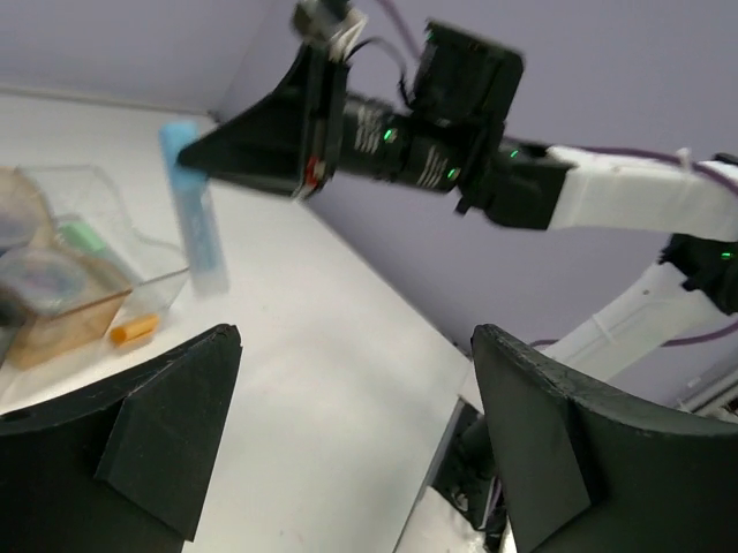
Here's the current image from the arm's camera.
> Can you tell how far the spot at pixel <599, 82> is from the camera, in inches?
About 26.8 inches.
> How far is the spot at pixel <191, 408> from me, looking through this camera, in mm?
That's 114 millimetres.
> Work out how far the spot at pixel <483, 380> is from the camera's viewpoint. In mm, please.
The camera is 138 millimetres from the spot at pixel <483, 380>.
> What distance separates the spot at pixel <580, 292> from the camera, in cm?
Close to 77.0 centimetres.
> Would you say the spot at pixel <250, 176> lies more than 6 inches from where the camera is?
yes
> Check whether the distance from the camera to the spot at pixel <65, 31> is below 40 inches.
yes
